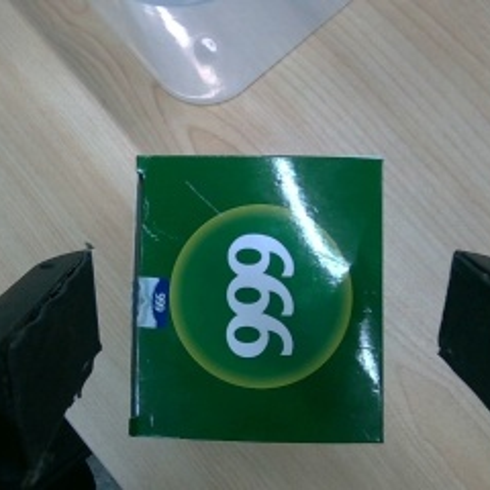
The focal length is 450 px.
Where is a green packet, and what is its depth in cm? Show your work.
Pixel: (258, 352)
Opposite edges: (256, 439), (259, 157)
Size in pixels = √((259 − 256)² + (439 − 157)²) = 282 px
True size ≈ 8.2 cm
Distance = focal length × true size / size in pixels = 450 × 8.2 / 282 = 13.1 cm
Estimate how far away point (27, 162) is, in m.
0.215
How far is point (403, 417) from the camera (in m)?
0.200
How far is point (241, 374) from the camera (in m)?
0.128
